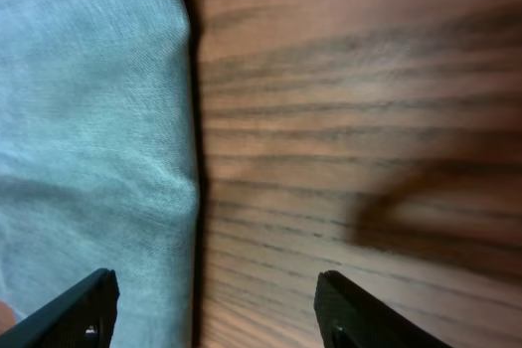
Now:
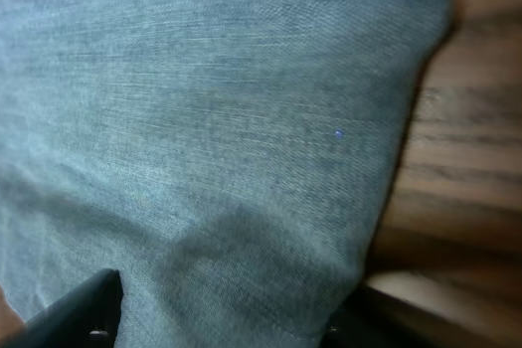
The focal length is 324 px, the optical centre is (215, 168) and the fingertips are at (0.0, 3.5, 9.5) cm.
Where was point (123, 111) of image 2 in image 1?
[32, 101]
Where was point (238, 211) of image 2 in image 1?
[116, 160]
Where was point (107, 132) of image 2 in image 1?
[24, 119]
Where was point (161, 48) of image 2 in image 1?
[48, 51]
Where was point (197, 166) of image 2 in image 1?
[86, 134]
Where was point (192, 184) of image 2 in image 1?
[86, 148]
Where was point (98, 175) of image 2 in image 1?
[26, 155]
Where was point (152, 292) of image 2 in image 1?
[75, 230]
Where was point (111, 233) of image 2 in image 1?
[43, 197]
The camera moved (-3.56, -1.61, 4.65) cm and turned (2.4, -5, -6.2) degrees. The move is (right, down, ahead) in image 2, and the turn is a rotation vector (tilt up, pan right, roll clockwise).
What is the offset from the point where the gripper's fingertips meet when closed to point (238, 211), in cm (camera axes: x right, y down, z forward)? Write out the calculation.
In image 1: (116, 160)
Lens distortion: small
Without the rotation = (116, 160) rotated by (-2.4, 5, 6.2) degrees = (147, 165)
Parallax in x = 147 - 238 = -91 px
Pixels from centre = 147 - 215 = -68 px
Depth = (focal length · move right - pixels from centre · move ahead) / parallax = (324 · (-3.56) - (-68) · 4.65) / (-91) = (-1153.44 - (-316.2)) / (-91) = -837.24 / (-91) = 9.2 cm
Right of the camera = (x - centre x) · depth / focal length = (238 - 215) · 9.2 / 324 = 0.7 cm
Down from the camera = (y - centre y) · depth / focal length = (211 - 168) · 9.2 / 324 = 1.2 cm
From the fingertips = (right, down, depth) - fingertips = (0.7, 1.2, 9.2) - (0.0, 3.5, 9.5) = (0.7, -2.3, -0.3) cm
Between the fingers? no
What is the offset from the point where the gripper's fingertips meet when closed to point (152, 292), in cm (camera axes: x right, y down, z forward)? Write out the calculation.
In image 1: (75, 230)
Lens distortion: small
Without the rotation = (75, 230) rotated by (-2.4, 5, 6.2) degrees = (100, 228)
Parallax in y = 228 - 292 = -64 px
Pixels from centre = 228 - 168 = 60 px
Depth = (focal length · move down - pixels from centre · move ahead) / parallax = (324 · (-1.61) - 60 · 4.65) / (-64) = (-521.64 - 279) / (-64) = -800.64 / (-64) = 12.5 cm
Right of the camera = (x - centre x) · depth / focal length = (152 - 215) · 12.5 / 324 = -2.4 cm
Down from the camera = (y - centre y) · depth / focal length = (292 - 168) · 12.5 / 324 = 4.8 cm
From the fingertips = (right, down, depth) - fingertips = (-2.4, 4.8, 12.5) - (0.0, 3.5, 9.5) = (-2.4, 1.3, 3.0) cm
Between the fingers? no
